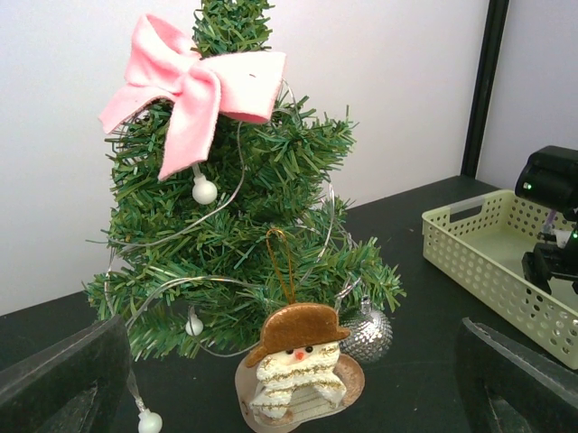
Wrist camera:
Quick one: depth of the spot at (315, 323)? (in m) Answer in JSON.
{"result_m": 0.198}
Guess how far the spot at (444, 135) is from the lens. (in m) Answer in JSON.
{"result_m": 0.896}
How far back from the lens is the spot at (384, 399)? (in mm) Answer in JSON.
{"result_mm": 406}
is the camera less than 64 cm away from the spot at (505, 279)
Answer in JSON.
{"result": true}
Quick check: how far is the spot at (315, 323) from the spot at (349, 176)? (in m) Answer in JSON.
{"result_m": 0.649}
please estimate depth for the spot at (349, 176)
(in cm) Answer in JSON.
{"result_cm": 81.6}
